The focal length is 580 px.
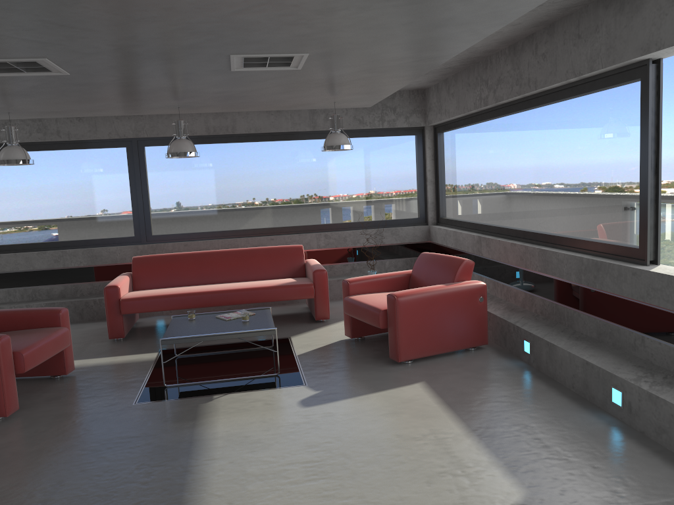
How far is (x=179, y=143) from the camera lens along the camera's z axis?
6565 millimetres

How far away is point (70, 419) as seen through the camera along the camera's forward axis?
4.49 meters

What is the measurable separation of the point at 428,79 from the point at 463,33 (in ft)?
13.2

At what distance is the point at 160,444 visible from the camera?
3.97 meters

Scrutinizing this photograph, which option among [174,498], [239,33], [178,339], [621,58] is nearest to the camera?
[174,498]

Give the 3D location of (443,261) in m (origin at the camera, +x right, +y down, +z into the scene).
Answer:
(1.10, 0.09, 5.98)

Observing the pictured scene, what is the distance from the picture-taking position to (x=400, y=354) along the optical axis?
17.5ft

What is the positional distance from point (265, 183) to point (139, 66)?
426 centimetres

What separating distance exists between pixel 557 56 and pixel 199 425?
426 centimetres

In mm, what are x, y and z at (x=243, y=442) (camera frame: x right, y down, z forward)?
(-631, 1281, 3924)

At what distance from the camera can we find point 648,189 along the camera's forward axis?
4259 millimetres

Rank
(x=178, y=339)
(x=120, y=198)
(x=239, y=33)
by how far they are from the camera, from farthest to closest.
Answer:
(x=120, y=198) > (x=178, y=339) > (x=239, y=33)

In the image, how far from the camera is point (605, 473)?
3.28 m

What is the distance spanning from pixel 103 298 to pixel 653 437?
6.75 metres

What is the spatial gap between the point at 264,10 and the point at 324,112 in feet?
17.7

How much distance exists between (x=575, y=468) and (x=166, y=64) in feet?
12.7

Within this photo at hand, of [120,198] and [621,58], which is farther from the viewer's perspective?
[120,198]

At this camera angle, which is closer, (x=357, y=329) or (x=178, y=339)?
(x=178, y=339)

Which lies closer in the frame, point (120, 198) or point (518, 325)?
point (518, 325)

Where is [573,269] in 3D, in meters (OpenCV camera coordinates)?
(2.06, 0.15, 5.09)

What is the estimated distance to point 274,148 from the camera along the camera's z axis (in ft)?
28.1

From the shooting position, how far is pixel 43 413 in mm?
4643

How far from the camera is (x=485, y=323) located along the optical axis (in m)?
5.69
